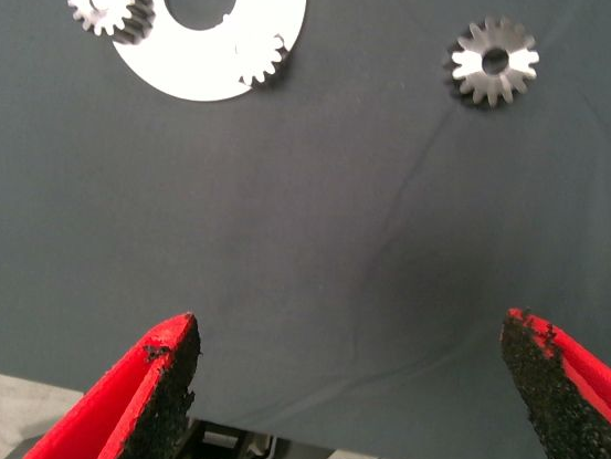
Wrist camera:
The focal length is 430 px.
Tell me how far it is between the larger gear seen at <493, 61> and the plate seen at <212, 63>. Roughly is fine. 178 mm
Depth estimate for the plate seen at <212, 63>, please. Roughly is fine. 276 mm
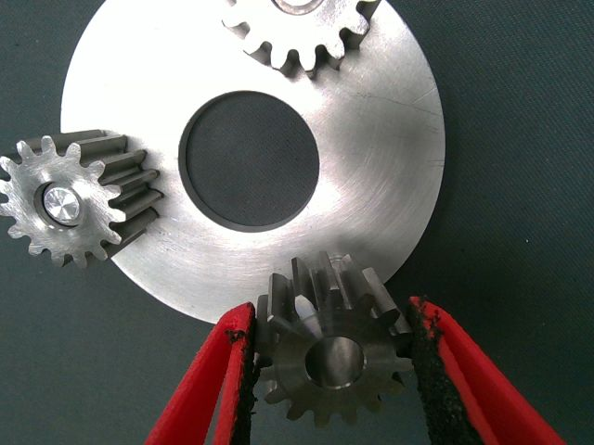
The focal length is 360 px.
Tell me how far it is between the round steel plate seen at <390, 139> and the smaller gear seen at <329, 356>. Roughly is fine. 74 mm
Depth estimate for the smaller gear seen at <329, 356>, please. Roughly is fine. 90 mm
